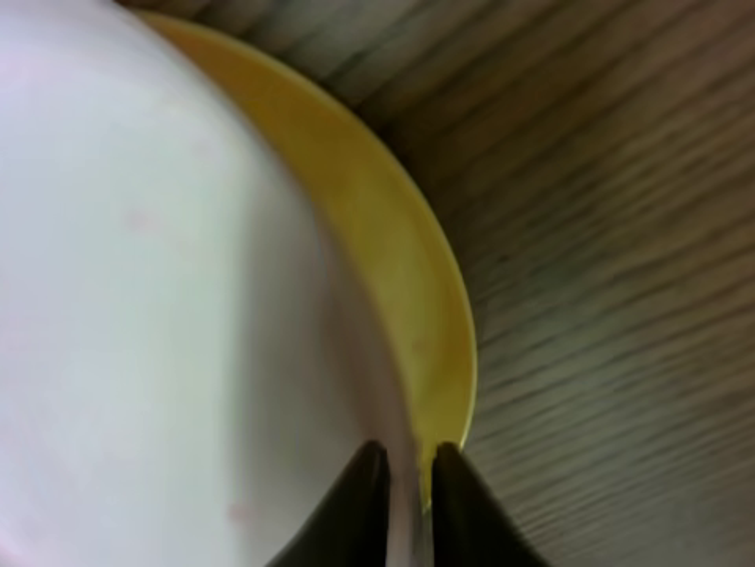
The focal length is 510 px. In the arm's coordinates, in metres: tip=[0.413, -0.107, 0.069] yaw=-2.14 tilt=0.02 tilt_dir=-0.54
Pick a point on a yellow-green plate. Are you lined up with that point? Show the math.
Yellow-green plate: at (400, 268)
Going straight down, the gripper lands at: (408, 320)
Error right in the image ≈ -0.003 m
Error up in the image ≈ 0.016 m
Image right, in the arm's axes = (cos(yaw), sin(yaw)) = (cos(-2.14), sin(-2.14)) = (-0.539, -0.842)
Image up, in the arm's axes = (-sin(yaw), cos(yaw)) = (0.842, -0.539)
Move = error right * image right + error up * image up = -0.003 * (-0.539, -0.842) + 0.016 * (0.842, -0.539) = (0.015, -0.006) m
New position = tip + move = (0.413, -0.107) + (0.015, -0.006) = (0.428, -0.113) m
Length of the move = sqrt(0.015^2 + (-0.006)^2) = 0.016 m
Lined up (within 0.02 m)? 0.016 < 0.02, so yes
